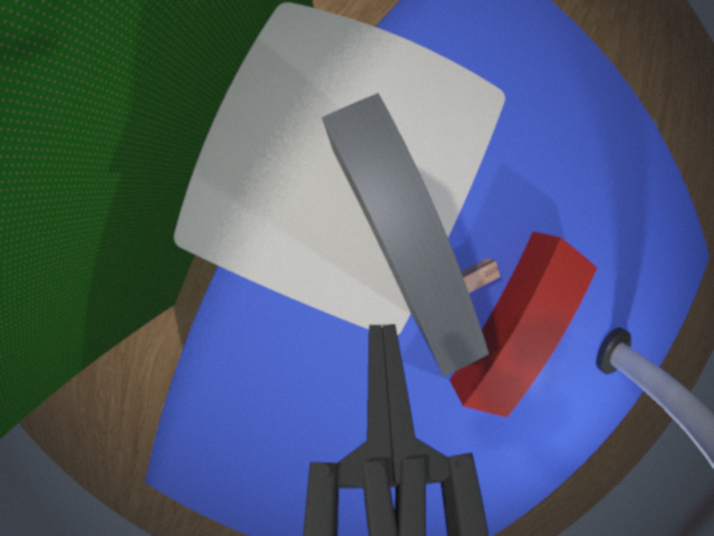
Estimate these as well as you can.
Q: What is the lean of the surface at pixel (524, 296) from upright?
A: roughly 1°
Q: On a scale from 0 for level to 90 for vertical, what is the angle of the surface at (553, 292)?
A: roughly 0°
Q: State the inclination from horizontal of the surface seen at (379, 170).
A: roughly 0°
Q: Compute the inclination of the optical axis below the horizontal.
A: roughly 77°
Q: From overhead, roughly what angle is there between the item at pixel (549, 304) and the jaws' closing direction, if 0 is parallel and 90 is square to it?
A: roughly 64°
